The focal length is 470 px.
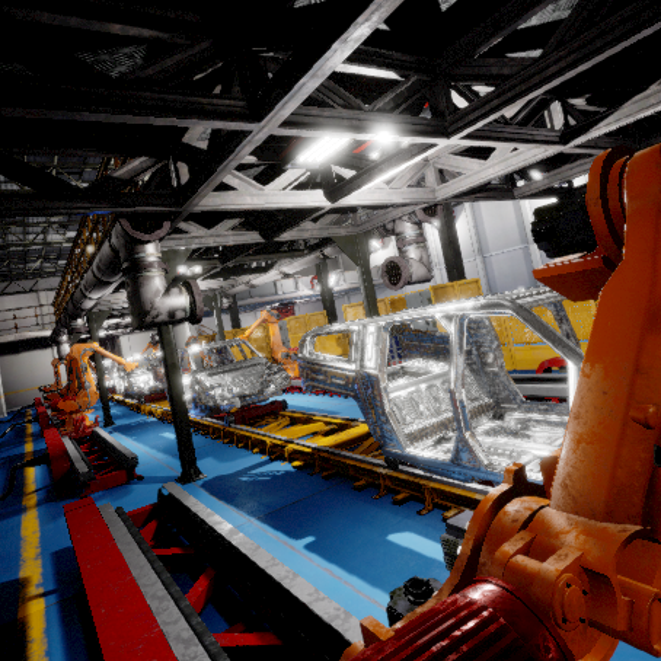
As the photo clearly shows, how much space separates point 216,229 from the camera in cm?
727

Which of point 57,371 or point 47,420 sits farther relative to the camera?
point 57,371

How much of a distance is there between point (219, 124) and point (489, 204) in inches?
1224

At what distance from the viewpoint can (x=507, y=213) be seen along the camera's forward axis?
30.3 meters

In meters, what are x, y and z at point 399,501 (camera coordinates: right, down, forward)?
(0.65, 1.65, 4.72)

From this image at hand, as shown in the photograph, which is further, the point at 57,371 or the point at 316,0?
the point at 57,371

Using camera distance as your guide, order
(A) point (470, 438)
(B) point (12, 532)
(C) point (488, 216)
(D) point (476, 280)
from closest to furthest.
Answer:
(A) point (470, 438) → (B) point (12, 532) → (D) point (476, 280) → (C) point (488, 216)

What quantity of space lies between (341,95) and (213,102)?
46.9 inches

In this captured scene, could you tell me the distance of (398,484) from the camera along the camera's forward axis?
5.08m

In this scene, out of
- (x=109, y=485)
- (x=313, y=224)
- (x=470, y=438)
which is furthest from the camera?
(x=313, y=224)

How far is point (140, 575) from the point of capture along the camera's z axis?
3.35 meters

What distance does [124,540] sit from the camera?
4004 mm

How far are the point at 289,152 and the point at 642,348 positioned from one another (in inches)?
188

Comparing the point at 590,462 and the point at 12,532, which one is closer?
the point at 590,462

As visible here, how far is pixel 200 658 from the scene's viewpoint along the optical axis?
2399mm

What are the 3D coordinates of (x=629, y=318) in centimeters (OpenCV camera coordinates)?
(81, -4, 133)

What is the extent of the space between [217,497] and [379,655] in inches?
208

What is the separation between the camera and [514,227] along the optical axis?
98.9 ft

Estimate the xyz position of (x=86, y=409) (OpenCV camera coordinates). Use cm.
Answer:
(-581, 185, 1083)

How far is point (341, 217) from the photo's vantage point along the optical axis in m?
9.22

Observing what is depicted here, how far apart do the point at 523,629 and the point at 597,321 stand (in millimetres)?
827

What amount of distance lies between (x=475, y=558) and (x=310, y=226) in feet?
24.2

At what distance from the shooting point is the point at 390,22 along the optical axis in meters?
3.68
